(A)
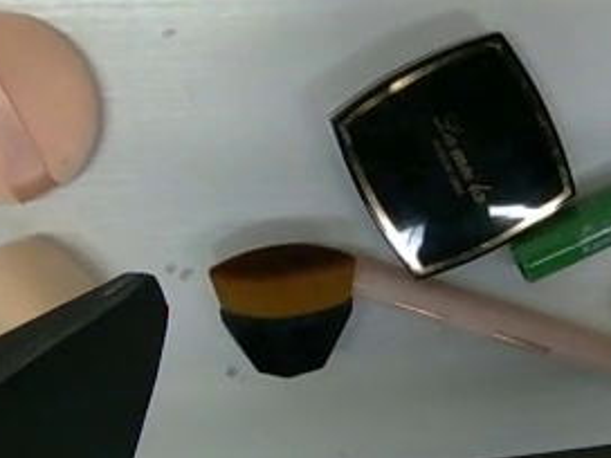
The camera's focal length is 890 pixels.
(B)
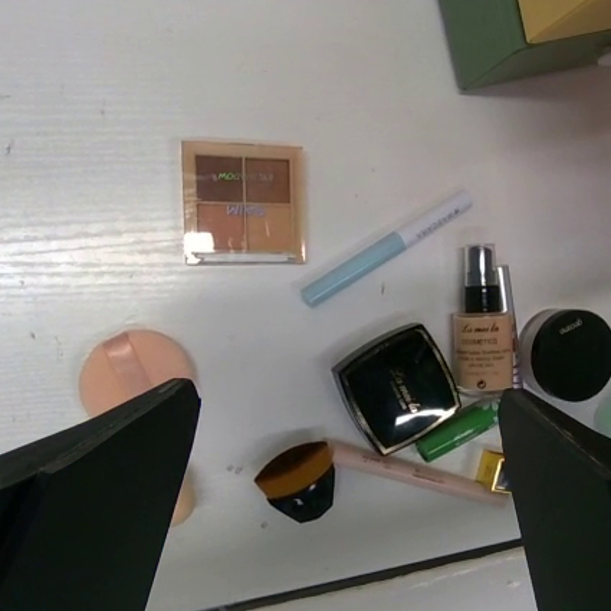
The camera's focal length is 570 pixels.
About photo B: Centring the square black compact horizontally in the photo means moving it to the left.
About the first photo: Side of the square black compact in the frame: right.
